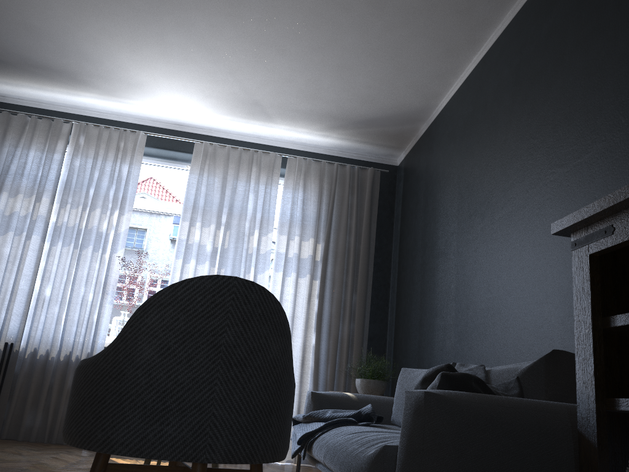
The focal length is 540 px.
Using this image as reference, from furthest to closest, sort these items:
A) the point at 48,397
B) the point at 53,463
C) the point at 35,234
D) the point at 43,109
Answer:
1. the point at 43,109
2. the point at 35,234
3. the point at 48,397
4. the point at 53,463

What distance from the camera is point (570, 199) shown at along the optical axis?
2.54 m

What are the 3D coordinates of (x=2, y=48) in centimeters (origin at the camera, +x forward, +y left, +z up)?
(440, 252, 158)

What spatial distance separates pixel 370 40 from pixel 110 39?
1.96m

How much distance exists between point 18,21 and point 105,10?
0.76 meters

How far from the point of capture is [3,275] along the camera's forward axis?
459cm

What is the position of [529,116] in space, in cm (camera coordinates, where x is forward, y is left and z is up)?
(304, -120, 72)

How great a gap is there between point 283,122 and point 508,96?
7.66 feet

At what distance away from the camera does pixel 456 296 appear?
3.70 meters

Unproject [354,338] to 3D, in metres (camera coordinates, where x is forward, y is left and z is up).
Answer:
(4.90, -0.36, -0.84)

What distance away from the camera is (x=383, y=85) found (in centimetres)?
437

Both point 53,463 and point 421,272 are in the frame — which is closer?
point 53,463

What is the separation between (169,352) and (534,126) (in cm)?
242

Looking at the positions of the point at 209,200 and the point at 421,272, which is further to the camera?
the point at 209,200

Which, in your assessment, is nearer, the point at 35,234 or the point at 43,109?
the point at 35,234

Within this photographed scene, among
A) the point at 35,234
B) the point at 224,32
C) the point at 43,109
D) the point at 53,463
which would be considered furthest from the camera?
the point at 43,109

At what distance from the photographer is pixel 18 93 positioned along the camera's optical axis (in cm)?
507

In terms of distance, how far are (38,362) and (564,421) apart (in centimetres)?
410

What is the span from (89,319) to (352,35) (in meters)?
3.09

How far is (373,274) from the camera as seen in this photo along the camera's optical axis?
5309 millimetres

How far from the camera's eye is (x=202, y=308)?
4.47 feet

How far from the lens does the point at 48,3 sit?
3.80m

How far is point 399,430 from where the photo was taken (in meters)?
2.96
